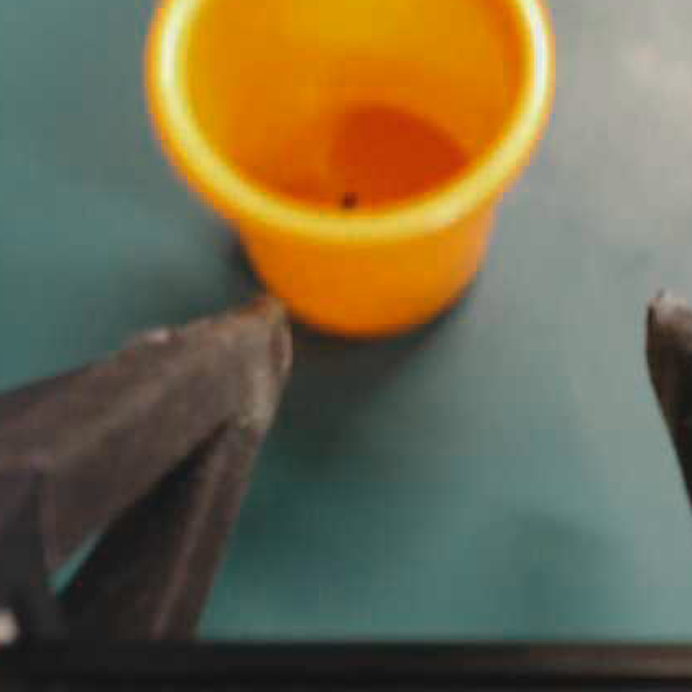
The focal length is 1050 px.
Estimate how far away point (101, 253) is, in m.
0.220
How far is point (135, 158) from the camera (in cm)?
22.7
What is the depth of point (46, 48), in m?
0.236
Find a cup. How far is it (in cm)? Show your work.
Pixel: (377, 258)
Edges: (155, 119), (548, 119)
Size in the image = 548 - 155 = 393 px
Actual size ≈ 6.2 cm
Depth = focal length * actual size / size in the image = 1050 * 6.2 / 393 = 16.6 cm
